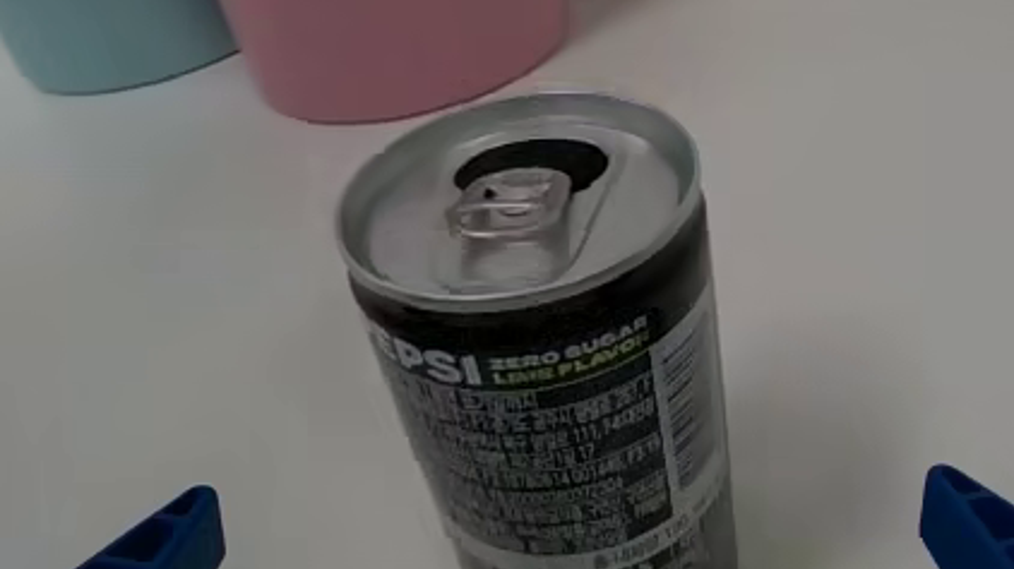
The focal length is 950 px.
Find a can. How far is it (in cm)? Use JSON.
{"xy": [546, 397], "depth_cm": 12.4}
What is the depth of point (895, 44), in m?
0.37
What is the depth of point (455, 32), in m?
0.37
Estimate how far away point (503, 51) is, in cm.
38.8
